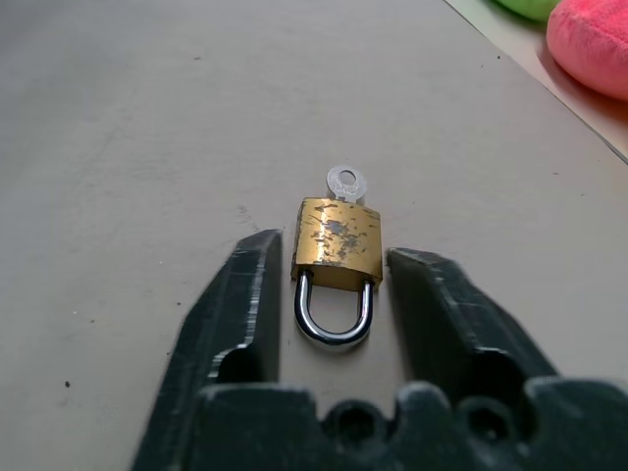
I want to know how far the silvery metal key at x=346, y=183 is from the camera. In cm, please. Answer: The silvery metal key at x=346, y=183 is at a depth of 12.7 centimeters.
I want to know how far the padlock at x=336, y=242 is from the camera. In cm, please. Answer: The padlock at x=336, y=242 is at a depth of 10.7 centimeters.
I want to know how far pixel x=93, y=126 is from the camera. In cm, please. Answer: Pixel x=93, y=126 is at a depth of 12.5 centimeters.
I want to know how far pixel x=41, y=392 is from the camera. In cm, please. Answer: Pixel x=41, y=392 is at a depth of 7.7 centimeters.
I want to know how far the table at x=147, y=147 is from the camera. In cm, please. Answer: The table at x=147, y=147 is at a depth of 12.4 centimeters.
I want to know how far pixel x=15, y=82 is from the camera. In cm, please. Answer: Pixel x=15, y=82 is at a depth of 12.8 centimeters.
